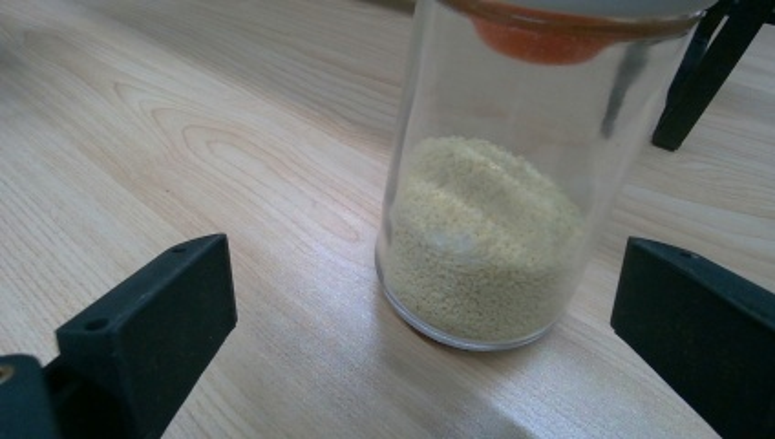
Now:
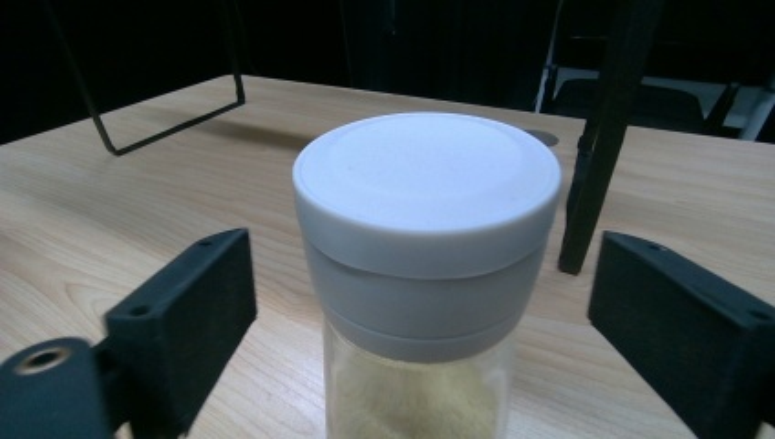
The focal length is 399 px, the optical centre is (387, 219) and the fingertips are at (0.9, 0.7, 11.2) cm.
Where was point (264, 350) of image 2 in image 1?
[312, 164]
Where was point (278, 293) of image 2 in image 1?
[331, 119]
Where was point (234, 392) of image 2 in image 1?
[277, 194]
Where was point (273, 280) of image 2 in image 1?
[326, 107]
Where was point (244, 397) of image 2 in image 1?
[286, 200]
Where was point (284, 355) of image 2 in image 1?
[332, 172]
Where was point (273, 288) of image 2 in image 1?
[326, 114]
